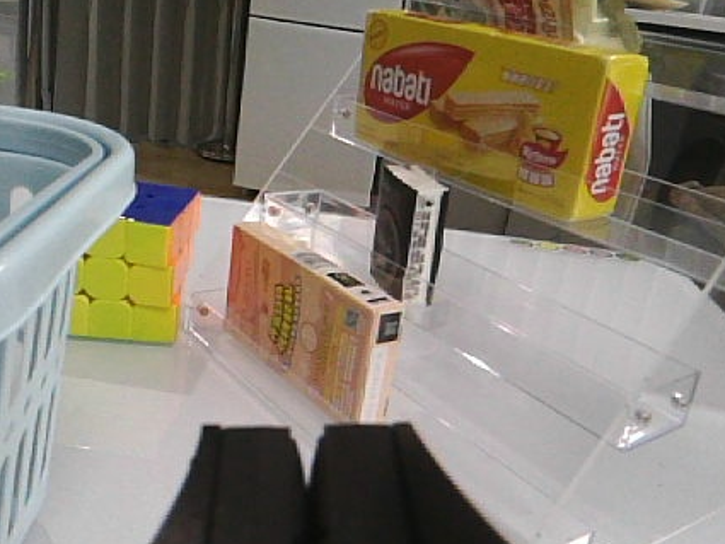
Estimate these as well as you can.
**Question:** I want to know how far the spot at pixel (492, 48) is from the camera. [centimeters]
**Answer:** It's 49.6 centimetres away.

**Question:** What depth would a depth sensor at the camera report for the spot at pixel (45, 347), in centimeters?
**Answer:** It's about 31.9 centimetres away.

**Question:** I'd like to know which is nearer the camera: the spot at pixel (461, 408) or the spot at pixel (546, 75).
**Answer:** I'd say the spot at pixel (546, 75).

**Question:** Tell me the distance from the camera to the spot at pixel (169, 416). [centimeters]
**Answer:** It's roughly 49.6 centimetres from the lens.

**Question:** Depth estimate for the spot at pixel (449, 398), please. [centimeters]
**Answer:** 57.4 centimetres from the camera.

